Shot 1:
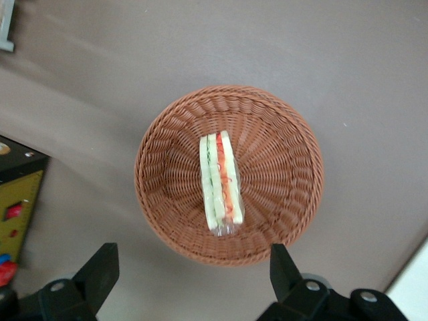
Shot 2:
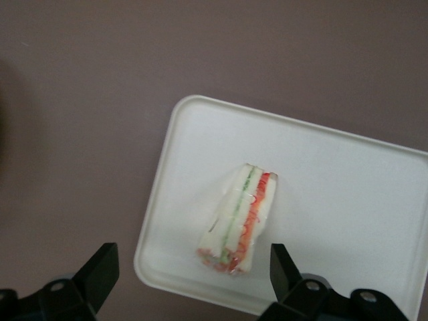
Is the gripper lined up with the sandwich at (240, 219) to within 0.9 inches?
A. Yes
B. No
B. No

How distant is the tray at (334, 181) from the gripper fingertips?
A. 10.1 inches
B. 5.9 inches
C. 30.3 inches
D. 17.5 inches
A. 10.1 inches

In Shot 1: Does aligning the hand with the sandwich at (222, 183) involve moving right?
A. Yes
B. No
A. Yes

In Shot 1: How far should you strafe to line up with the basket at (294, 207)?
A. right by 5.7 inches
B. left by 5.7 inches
A. right by 5.7 inches

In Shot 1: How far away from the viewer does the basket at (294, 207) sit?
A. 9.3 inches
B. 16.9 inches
B. 16.9 inches

